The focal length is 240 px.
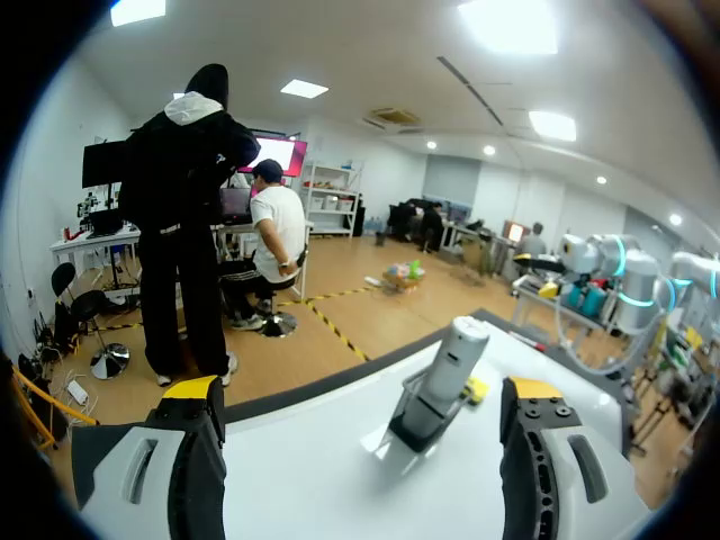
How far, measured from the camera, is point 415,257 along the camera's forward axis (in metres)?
4.56

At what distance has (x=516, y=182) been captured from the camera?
153.44 inches

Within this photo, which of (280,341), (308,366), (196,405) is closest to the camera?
(196,405)

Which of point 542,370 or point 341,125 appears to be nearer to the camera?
point 542,370

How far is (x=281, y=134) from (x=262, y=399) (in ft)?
18.79

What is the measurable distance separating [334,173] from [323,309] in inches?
141.74

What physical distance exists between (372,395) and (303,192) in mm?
4670

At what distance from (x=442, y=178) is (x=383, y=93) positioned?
3081mm

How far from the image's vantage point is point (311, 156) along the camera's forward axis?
14.145ft

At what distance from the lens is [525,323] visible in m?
2.46

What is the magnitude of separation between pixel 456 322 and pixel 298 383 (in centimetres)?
129.7

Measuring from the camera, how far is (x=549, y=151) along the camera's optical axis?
2.53 metres

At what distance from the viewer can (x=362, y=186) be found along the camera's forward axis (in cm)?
510.5

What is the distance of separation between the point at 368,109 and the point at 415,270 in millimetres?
2942

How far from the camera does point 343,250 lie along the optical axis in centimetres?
410.6

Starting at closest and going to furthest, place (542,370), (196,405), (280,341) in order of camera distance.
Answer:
(196,405) → (542,370) → (280,341)

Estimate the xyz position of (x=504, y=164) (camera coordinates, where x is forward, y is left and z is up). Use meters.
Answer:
(4.048, -2.961, 2.429)

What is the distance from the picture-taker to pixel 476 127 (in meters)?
3.06

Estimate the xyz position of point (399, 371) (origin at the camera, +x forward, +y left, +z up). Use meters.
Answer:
(0.427, -0.065, -0.178)

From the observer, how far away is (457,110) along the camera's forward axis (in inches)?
104.50

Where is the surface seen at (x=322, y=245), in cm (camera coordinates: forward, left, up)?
(418.5, 77.8, 58.1)

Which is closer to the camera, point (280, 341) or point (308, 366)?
point (308, 366)

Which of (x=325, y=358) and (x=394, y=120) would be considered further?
(x=394, y=120)
